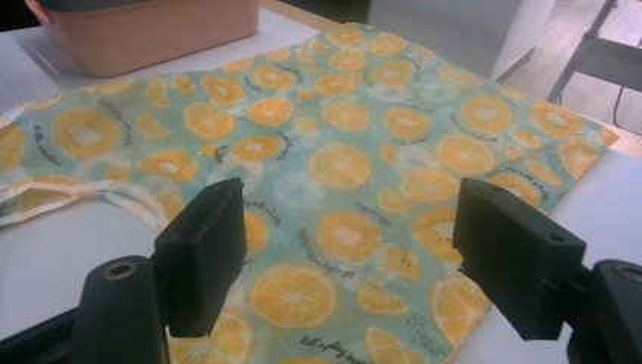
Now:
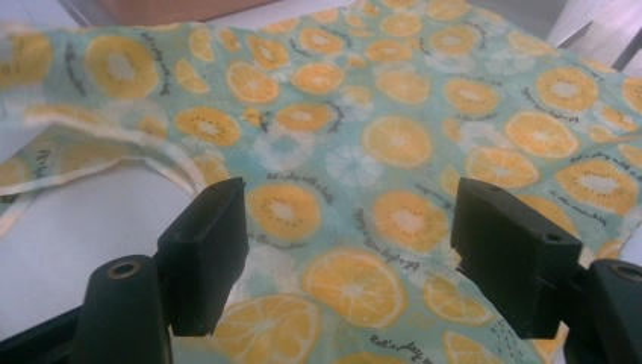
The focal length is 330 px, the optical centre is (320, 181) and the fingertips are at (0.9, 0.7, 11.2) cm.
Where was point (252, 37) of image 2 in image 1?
[207, 77]
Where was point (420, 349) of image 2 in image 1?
[343, 348]
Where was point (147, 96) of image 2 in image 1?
[111, 149]
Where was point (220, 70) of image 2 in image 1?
[177, 113]
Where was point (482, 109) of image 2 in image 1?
[415, 134]
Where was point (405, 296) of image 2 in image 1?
[339, 299]
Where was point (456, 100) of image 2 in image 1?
[393, 127]
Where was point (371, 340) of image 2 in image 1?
[301, 342]
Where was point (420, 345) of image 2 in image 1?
[344, 343]
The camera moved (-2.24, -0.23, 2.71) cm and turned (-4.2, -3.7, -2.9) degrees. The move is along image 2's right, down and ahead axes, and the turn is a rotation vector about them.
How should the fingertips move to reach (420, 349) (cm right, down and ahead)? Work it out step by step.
In image 1: (343, 348)
Lens distortion: small
Corrected for the turn = (343, 348) rotated by (4.2, 3.7, 2.9) degrees = (356, 321)
Shift in x = 356 − 420 = -64 px
Pixels from centre = 356 − 320 = 36 px
Depth = (focal length × move right − pixels from centre × move ahead) ÷ shift = (330 × (-2.24) − 36 × 2.71) ÷ (-64) = (-739.2 − 97.56) ÷ (-64) = -836.76 ÷ (-64) = 13.1 cm
Right of the camera = (x − centre x) × depth ÷ focal length = (420 − 320) × 13.1 ÷ 330 = 4.0 cm
Down from the camera = (y − centre y) × depth ÷ focal length = (349 − 181) × 13.1 ÷ 330 = 6.7 cm
Offset = (right, down, depth) − fingertips = (4.0, 6.7, 13.1) − (0.9, 0.7, 11.2) = (3.1, 6.0, 1.9) cm
Between the fingers? no
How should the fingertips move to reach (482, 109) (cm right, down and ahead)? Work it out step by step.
In image 1: (415, 134)
Lens distortion: small
Corrected for the turn = (415, 134) rotated by (4.2, 3.7, 2.9) degrees = (443, 113)
Shift in x = 443 − 482 = -39 px
Pixels from centre = 443 − 320 = 123 px
Depth = (focal length × move right − pixels from centre × move ahead) ÷ shift = (330 × (-2.24) − 123 × 2.71) ÷ (-39) = (-739.2 − 333.33) ÷ (-39) = -1072.53 ÷ (-39) = 27.5 cm
Right of the camera = (x − centre x) × depth ÷ focal length = (482 − 320) × 27.5 ÷ 330 = 13.5 cm
Down from the camera = (y − centre y) × depth ÷ focal length = (109 − 181) × 27.5 ÷ 330 = -6.0 cm
Offset = (right, down, depth) − fingertips = (13.5, -6.0, 27.5) − (0.9, 0.7, 11.2) = (12.6, -6.7, 16.3) cm
Between the fingers? no
